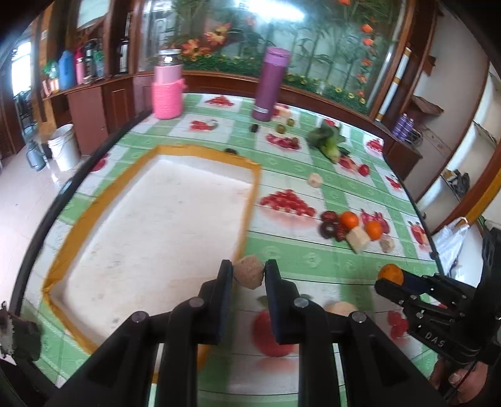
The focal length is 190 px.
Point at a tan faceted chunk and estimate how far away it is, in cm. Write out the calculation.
Location: (249, 273)
Opposite edges: (246, 288), (250, 255)
Apparent size = sqrt((250 - 246)^2 + (288 - 255)^2) = 33 px
Actual size ≈ 2.2 cm
Depth = focal length * actual size / apparent size = 190 * 2.2 / 33 = 12.7 cm
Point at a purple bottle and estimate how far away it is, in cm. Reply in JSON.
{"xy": [269, 85], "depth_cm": 41.8}
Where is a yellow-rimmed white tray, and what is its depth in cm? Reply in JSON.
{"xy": [254, 188], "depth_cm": 27.1}
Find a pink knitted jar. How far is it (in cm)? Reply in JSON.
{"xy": [167, 89], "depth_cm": 35.4}
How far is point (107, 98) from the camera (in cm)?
89.6
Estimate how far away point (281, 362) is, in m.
0.156
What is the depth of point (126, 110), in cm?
107.7
